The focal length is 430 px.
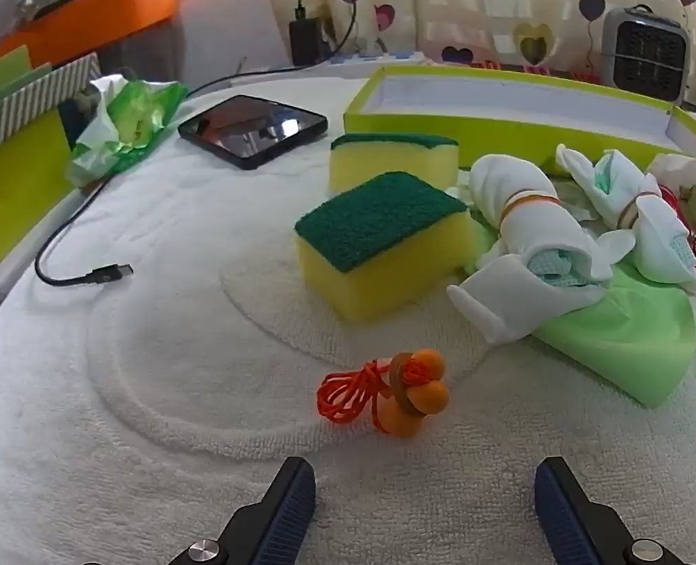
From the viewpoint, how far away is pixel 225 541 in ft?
0.249

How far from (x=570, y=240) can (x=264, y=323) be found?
4.69 inches

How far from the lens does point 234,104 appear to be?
15.35 inches

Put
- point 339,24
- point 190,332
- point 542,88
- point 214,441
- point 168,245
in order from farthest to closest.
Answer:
point 339,24, point 542,88, point 168,245, point 190,332, point 214,441

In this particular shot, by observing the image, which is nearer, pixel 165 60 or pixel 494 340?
pixel 494 340

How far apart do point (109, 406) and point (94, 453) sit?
0.070 feet

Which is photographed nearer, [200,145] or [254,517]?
[254,517]

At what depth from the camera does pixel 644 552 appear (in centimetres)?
5.4

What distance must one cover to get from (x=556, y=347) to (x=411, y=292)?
5.8cm

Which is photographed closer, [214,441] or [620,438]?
[620,438]

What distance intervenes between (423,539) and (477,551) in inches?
0.60

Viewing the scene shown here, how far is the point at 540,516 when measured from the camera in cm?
9.6

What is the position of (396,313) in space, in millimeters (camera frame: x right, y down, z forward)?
(19, 12, 165)

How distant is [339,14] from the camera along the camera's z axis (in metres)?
0.530

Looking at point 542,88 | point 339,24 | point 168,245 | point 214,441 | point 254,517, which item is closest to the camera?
point 254,517

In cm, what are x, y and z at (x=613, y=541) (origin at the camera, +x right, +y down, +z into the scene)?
(5.2, 5.0, 6.1)

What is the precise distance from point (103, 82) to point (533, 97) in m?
0.414

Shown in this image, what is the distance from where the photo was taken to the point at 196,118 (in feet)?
1.275

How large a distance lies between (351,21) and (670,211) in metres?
0.540

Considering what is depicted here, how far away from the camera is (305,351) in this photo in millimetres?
156

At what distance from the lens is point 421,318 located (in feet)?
0.532

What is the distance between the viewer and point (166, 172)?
32.5cm

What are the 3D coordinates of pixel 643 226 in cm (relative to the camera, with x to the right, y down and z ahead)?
(12.5, -3.0, 15.2)
